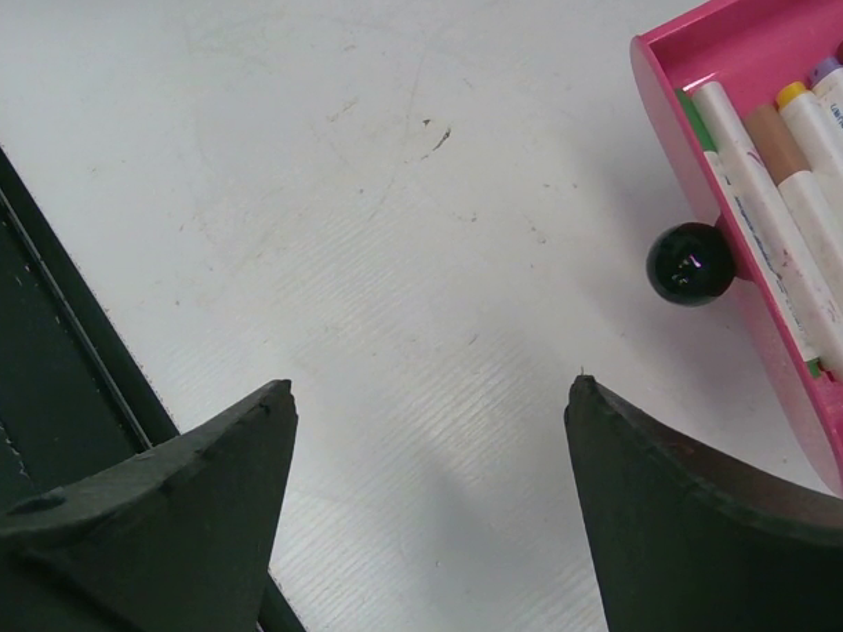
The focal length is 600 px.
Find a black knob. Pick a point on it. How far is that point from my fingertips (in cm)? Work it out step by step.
Where the fingertips would meet: at (430, 393), depth: about 14.9 cm
Black knob: at (689, 262), depth: about 20.8 cm
Forward = object depth - fingertip depth = 20.8 - 14.9 = 5.9 cm
Right of the fingertips: about 9.0 cm
Down from the fingertips: about -3.9 cm
Total distance = sqrt(forward^2 + right^2 + down^2) = sqrt(5.9^2 + 9.0^2 + (-3.9)^2) = 11.4 cm
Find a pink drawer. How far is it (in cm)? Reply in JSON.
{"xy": [749, 42], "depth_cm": 22.9}
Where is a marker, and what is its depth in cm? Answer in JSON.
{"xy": [827, 327], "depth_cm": 20.4}
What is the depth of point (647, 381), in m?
0.321
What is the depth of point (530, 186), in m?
0.354
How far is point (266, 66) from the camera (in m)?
0.395
